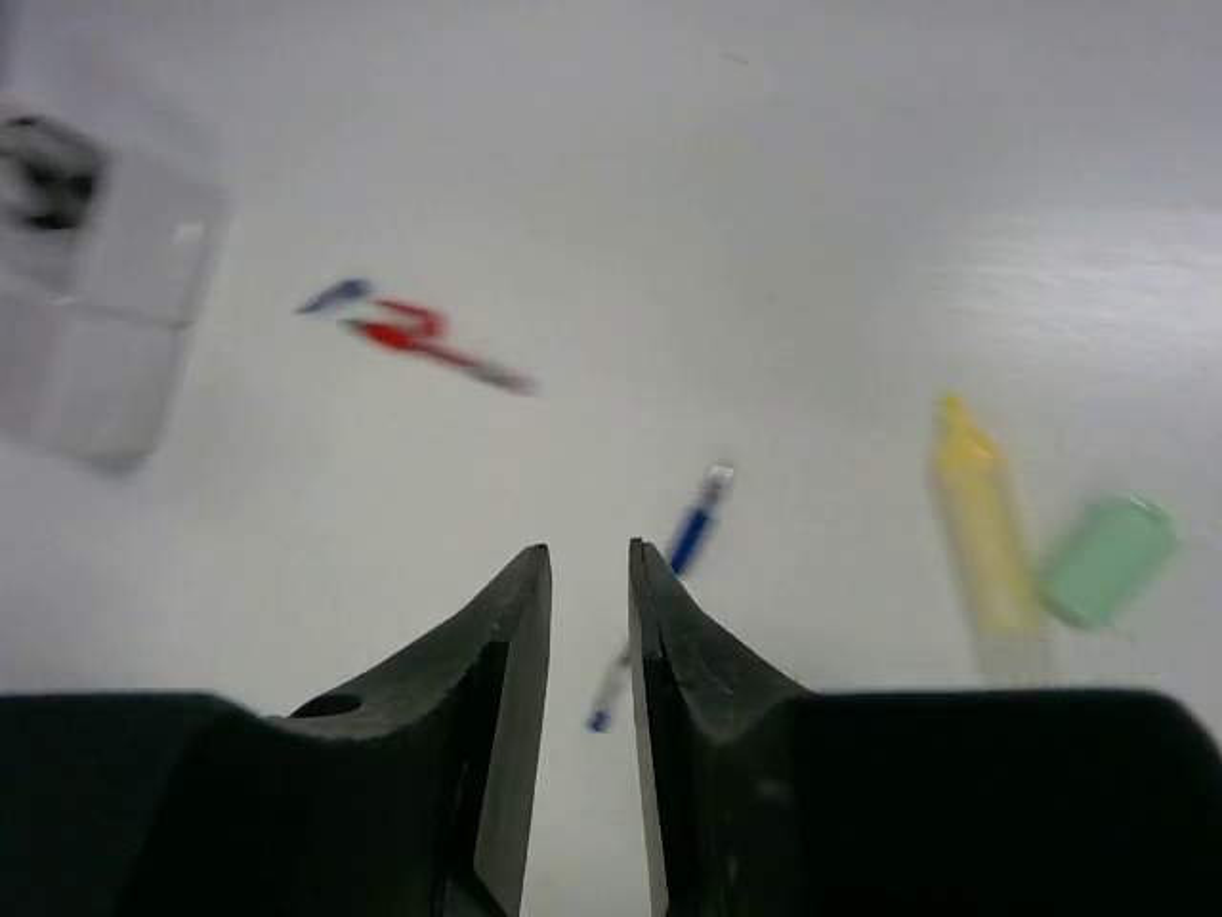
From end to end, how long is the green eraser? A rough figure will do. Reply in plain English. In real life, the green eraser is about 5 centimetres long.
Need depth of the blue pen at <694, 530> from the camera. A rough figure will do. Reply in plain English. The blue pen at <694, 530> sits 32 centimetres from the camera.
